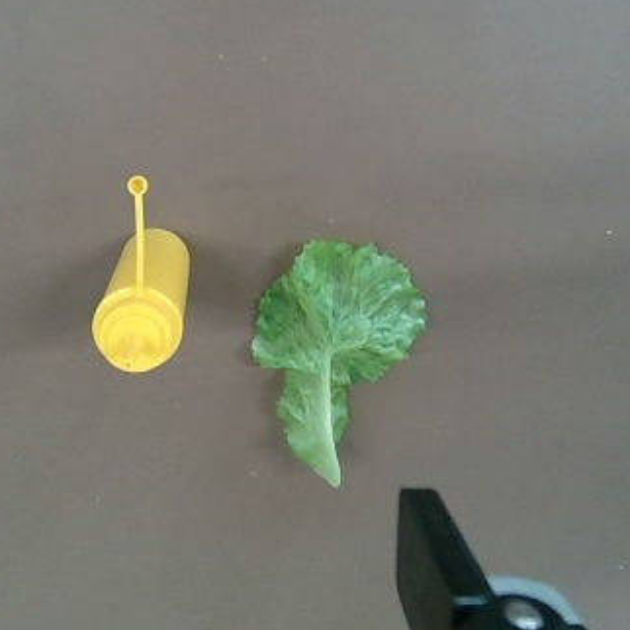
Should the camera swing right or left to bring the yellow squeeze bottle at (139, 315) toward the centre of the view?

left

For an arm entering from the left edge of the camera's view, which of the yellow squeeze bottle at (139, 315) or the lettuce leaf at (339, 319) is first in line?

the yellow squeeze bottle

